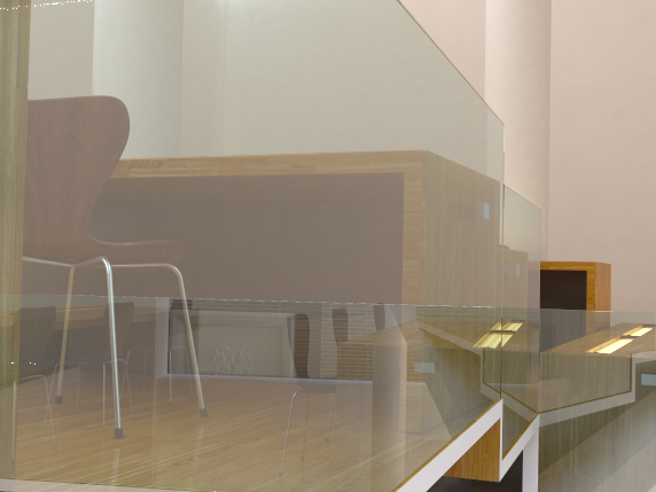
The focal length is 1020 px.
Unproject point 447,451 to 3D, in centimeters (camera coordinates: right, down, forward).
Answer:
(24, 41, 204)

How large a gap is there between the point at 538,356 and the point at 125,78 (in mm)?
3346

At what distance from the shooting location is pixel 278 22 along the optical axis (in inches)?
41.4

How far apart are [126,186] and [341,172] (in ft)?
1.89

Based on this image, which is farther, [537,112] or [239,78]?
[537,112]

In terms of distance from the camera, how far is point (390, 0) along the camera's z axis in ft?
5.04

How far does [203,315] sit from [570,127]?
7762 mm

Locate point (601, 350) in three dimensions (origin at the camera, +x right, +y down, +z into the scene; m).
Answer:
(1.00, 0.38, 3.80)

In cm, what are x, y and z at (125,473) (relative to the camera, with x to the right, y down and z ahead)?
(-15, 17, 74)

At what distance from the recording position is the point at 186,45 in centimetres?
83

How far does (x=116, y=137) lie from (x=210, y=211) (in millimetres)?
180

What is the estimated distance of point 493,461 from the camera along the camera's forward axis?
9.30 ft

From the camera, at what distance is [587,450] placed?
3813 mm

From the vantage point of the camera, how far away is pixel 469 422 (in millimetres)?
2337

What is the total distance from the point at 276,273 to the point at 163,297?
27cm

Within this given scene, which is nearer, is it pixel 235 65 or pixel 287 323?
pixel 235 65

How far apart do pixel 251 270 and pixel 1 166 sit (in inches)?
16.6

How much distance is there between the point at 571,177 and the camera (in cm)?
828

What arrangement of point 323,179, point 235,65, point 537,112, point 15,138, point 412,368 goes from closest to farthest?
point 15,138 < point 235,65 < point 323,179 < point 412,368 < point 537,112

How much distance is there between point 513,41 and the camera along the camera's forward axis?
6720 mm

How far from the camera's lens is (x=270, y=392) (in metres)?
1.04

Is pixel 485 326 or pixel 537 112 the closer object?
pixel 485 326

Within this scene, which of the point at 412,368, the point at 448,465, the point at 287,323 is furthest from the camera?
the point at 448,465
